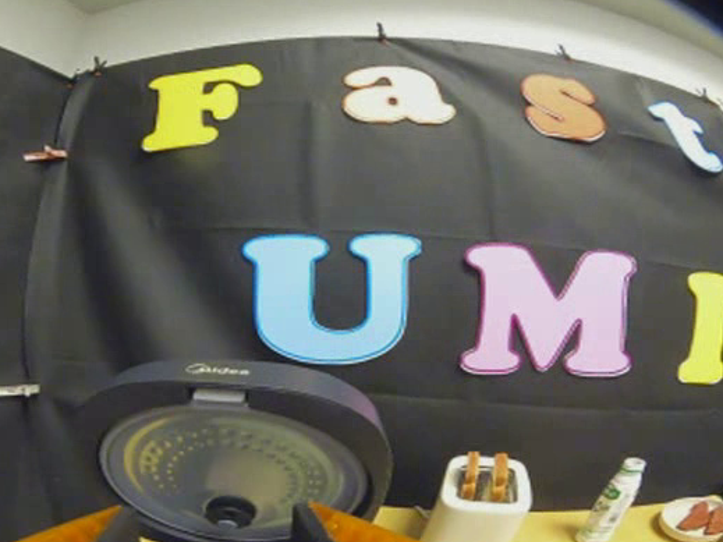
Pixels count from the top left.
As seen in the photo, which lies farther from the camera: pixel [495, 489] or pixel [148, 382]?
Pixel [495, 489]
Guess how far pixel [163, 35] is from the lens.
1106 millimetres
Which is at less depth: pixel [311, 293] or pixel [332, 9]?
Pixel [311, 293]
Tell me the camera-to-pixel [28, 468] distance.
787 millimetres
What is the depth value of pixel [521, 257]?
869 millimetres
